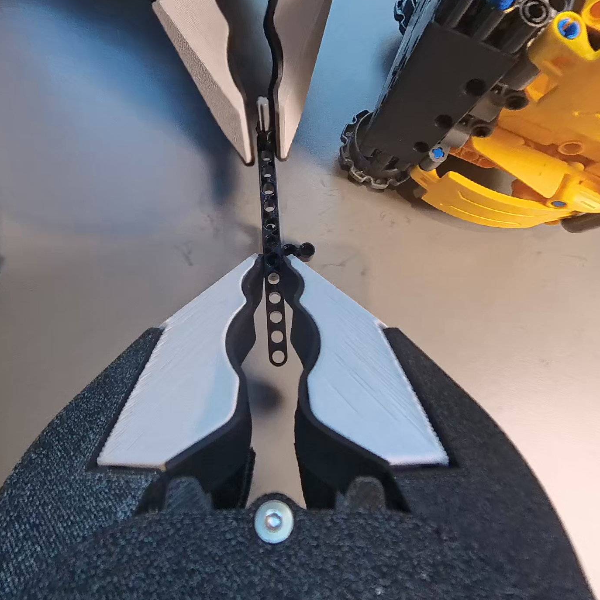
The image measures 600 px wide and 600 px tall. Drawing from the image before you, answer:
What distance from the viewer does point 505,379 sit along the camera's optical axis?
0.171 meters

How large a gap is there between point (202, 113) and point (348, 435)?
17.7 centimetres

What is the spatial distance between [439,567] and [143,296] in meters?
0.151

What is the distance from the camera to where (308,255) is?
16.6 cm

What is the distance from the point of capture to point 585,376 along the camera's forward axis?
6.89 inches

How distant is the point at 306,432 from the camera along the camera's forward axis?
0.074 metres

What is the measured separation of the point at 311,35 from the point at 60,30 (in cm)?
15.0

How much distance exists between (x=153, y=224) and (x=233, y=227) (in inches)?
1.54

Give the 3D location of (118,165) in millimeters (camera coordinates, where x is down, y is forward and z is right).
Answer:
(-68, 171, -93)

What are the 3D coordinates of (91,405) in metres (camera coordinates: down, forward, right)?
(0.022, 0.071, -0.044)

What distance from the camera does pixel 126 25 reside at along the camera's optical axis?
18.4 centimetres

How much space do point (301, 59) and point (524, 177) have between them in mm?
94

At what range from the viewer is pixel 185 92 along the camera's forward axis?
0.594ft

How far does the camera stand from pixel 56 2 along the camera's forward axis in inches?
7.19

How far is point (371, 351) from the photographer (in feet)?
0.294

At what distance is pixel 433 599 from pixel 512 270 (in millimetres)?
169

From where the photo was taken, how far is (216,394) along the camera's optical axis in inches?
2.96

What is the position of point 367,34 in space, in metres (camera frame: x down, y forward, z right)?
(-0.149, 0.197, 0.036)
